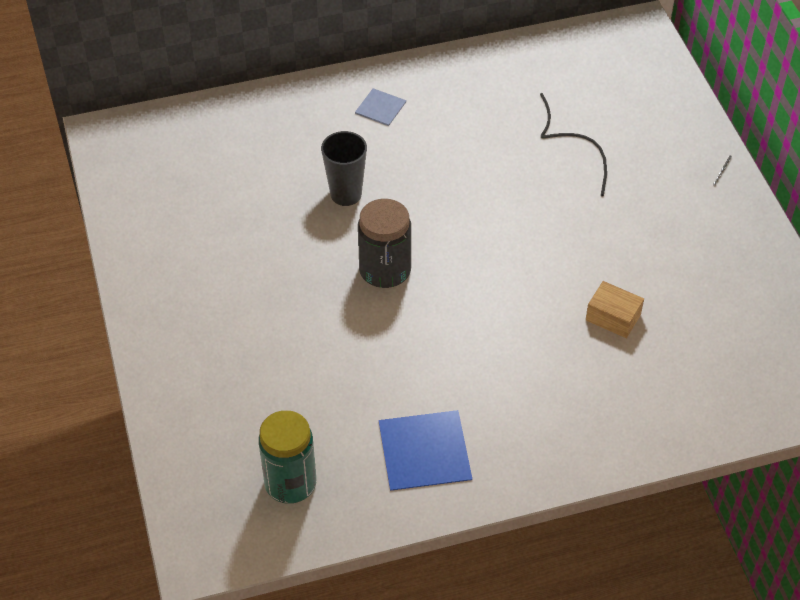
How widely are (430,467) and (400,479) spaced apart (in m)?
0.043

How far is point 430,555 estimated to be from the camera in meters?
2.817

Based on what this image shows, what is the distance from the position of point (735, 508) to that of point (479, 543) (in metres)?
0.488

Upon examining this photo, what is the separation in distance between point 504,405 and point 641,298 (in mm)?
251

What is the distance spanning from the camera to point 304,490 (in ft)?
6.141

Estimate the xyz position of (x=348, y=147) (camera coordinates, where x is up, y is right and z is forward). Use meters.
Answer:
(0.225, -0.076, 2.177)

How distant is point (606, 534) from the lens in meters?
2.844

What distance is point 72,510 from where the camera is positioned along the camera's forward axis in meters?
2.878

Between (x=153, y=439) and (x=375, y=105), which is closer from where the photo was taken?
(x=153, y=439)

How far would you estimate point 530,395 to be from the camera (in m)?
1.994

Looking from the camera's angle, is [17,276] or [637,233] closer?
[637,233]

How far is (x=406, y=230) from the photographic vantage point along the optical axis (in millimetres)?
2034

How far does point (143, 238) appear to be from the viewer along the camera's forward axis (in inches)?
85.26

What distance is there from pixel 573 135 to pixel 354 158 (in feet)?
1.163

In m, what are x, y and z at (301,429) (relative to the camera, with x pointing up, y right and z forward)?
(-0.159, -0.121, 1.812)

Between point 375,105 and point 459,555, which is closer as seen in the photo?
point 375,105

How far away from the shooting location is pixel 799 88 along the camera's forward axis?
2140mm

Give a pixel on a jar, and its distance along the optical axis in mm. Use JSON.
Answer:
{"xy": [384, 243], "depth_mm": 2027}
